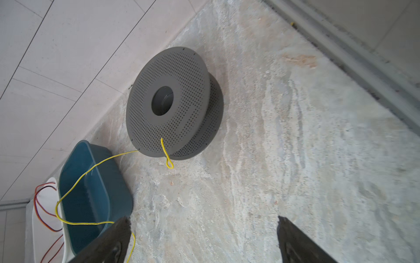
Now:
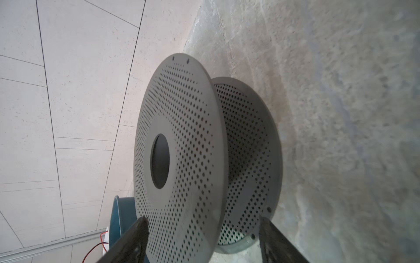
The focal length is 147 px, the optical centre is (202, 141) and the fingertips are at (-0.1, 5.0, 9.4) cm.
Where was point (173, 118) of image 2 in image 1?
[180, 78]
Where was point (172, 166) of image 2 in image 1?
[177, 100]
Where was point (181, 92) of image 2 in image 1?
[187, 66]
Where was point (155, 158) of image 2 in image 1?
[154, 101]
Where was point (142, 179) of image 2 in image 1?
[142, 113]
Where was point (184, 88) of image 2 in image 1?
[190, 65]
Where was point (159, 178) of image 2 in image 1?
[156, 112]
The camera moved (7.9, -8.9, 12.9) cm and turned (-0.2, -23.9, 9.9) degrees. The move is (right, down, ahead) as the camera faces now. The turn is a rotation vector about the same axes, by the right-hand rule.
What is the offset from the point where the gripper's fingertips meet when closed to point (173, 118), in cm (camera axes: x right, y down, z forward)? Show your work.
In image 1: (180, 78)
Lens distortion: small
With the camera's turn undone = (180, 78) rotated by (0.2, 23.9, -9.9) degrees = (231, 76)
Parallax in x = 231 - 173 = 58 px
Pixels from centre = 231 - 202 = 29 px
Depth = (focal length × move right - pixels from centre × move ahead) / parallax = (147 × 7.9 - 29 × 12.9) / 58 = (1161.3 - 374.1) / 58 = 787.2 / 58 = 13.6 cm
Right of the camera = (x - centre x) × depth / focal length = (173 - 202) × 13.6 / 147 = -2.7 cm
Down from the camera = (y - centre y) × depth / focal length = (118 - 141) × 13.6 / 147 = -2.1 cm
Offset = (right, down, depth) - fingertips = (-2.7, -2.1, 13.6) - (-0.1, 5.0, 9.4) = (-2.6, -7.1, 4.2) cm
Between the fingers? no
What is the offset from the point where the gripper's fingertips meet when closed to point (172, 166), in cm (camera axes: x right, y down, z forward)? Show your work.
In image 1: (177, 100)
Lens distortion: small, but non-square pixels can throw off triangulation
Estimated depth ≈ 12.9 cm
Right of the camera ≈ -2.6 cm
Down from the camera ≈ 2.0 cm
Offset = (right, down, depth) - fingertips = (-2.6, 2.0, 12.9) - (-0.1, 5.0, 9.4) = (-2.5, -3.0, 3.5) cm
Between the fingers? no
